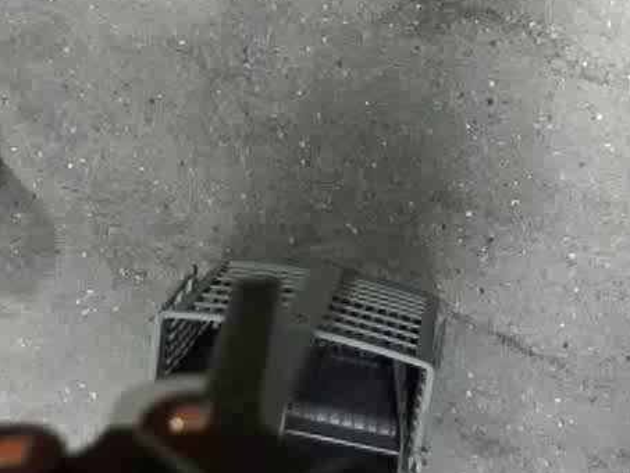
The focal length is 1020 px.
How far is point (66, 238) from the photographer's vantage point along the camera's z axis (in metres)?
0.675

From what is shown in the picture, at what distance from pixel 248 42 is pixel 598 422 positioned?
0.328 m

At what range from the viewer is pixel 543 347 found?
25.41 inches

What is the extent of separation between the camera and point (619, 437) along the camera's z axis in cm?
65.5

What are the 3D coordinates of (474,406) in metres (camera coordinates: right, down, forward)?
(0.105, 0.111, 0.664)

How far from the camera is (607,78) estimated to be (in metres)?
0.590

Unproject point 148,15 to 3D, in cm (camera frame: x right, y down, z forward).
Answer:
(-10.1, -13.5, 62.4)

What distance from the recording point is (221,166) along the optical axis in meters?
0.644

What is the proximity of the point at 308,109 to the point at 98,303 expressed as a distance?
19.5cm

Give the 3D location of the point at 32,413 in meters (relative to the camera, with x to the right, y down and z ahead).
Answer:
(-0.194, 0.122, 0.717)

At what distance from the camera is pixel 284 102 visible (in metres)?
0.625

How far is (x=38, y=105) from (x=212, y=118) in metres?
0.112

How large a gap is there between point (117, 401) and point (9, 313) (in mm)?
93

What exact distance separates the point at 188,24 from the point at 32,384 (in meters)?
0.273

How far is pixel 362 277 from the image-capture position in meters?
0.645

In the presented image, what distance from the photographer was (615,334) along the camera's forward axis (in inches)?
25.01

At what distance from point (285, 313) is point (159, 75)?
7.20 inches

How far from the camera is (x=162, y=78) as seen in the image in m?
0.634
